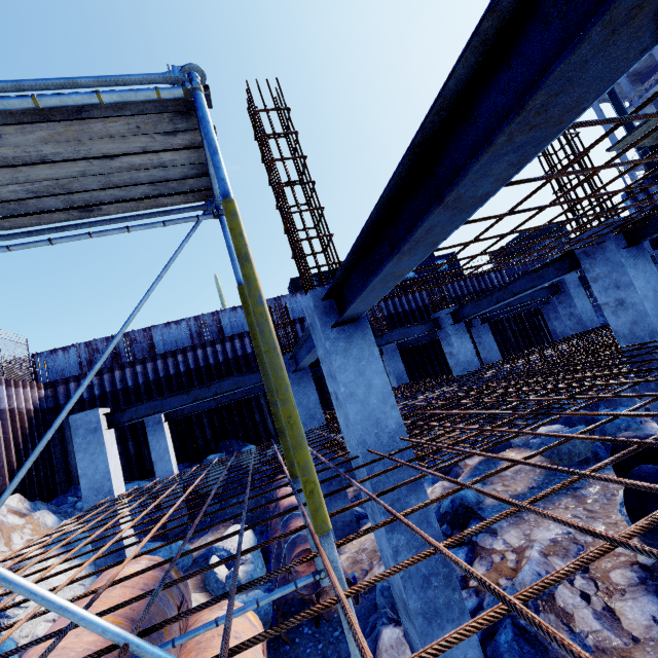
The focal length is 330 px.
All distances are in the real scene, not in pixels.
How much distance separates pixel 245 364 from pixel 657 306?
1630cm

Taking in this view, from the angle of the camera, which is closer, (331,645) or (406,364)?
(331,645)

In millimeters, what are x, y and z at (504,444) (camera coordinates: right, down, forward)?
(5037, 3323, 9453)

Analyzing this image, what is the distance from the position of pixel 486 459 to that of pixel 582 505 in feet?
12.4

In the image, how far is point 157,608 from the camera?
3.33 meters

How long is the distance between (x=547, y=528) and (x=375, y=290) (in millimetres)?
5145

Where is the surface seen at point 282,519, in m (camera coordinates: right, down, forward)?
(-1.05, 4.29, 7.41)

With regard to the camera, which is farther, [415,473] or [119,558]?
[119,558]

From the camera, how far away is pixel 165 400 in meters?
8.20

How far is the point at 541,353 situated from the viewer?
26.9 ft

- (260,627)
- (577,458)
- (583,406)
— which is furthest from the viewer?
(577,458)

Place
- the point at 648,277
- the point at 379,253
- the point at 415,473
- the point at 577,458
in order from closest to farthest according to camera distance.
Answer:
the point at 379,253
the point at 415,473
the point at 648,277
the point at 577,458

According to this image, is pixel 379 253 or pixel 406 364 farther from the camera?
pixel 406 364

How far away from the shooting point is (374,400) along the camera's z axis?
12.7 ft

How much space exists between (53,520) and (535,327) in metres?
31.7

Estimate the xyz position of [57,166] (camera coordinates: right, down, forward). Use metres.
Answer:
(-2.20, -1.32, 2.66)

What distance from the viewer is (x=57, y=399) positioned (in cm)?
1591

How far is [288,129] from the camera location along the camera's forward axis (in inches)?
197

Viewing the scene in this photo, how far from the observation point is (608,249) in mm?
5340

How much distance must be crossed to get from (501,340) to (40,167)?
23.6 meters

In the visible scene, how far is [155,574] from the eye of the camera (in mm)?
3789

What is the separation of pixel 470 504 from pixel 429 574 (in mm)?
3515

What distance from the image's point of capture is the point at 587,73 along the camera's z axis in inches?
39.6
